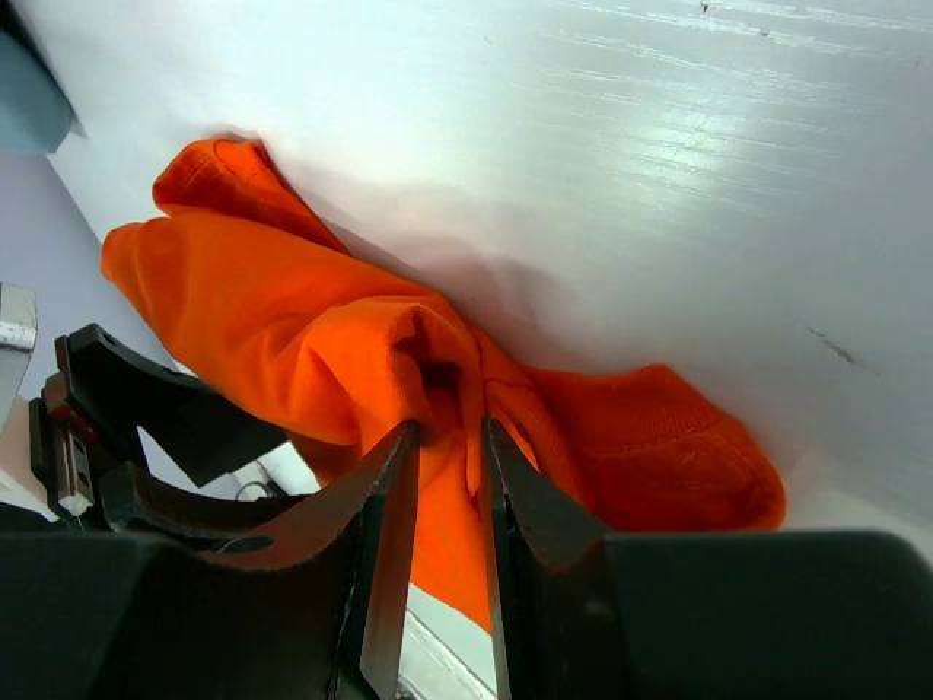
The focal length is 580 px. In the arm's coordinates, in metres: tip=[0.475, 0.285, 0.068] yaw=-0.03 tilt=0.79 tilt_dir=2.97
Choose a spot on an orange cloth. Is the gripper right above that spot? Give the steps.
Orange cloth: at (336, 349)
Spot straight below the gripper: (491, 395)
Error right in the picture ≈ -0.036 m
Error up in the picture ≈ 0.010 m
Picture right, in the arm's axes = (cos(yaw), sin(yaw)) = (cos(-0.03), sin(-0.03)) = (1.000, -0.030)
Picture up, in the arm's axes = (-sin(yaw), cos(yaw)) = (0.030, 1.000)
Move = error right · picture right + error up · picture up = -0.036 · (1.000, -0.030) + 0.010 · (0.030, 1.000) = (-0.036, 0.011) m
Target = tip + move = (0.475, 0.285) + (-0.036, 0.011) = (0.439, 0.296) m
Length of the move = √((-0.036)² + 0.011²) = 0.038 m
Lined up (within 0.02 m)? 0.038 ≥ 0.02, so no
